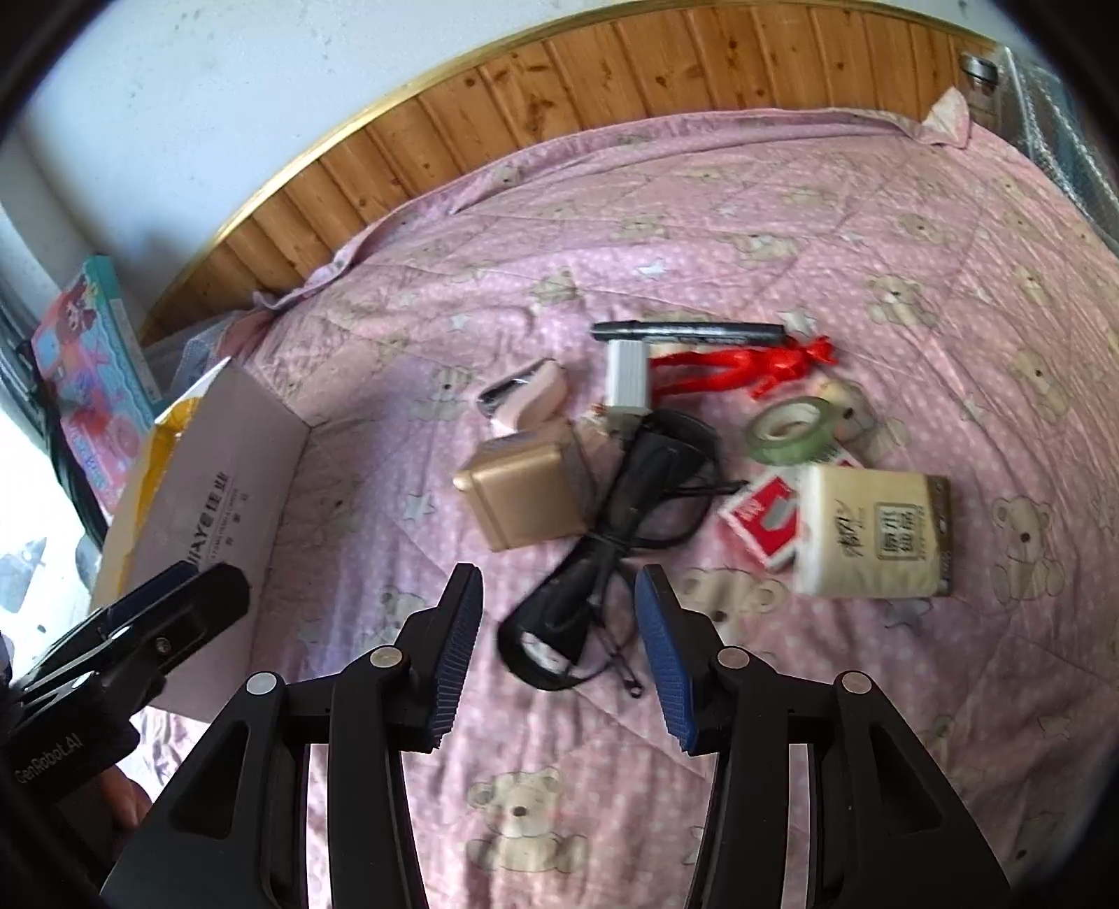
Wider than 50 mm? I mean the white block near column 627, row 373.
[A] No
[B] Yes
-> A
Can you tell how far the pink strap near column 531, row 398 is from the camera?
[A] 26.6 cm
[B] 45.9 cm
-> A
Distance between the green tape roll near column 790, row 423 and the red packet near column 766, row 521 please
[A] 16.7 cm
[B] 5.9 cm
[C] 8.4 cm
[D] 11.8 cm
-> B
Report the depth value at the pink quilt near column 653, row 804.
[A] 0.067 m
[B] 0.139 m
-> B
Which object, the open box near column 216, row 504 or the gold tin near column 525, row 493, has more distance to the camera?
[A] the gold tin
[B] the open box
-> B
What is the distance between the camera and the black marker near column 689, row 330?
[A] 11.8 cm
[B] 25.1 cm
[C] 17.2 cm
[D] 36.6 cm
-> B
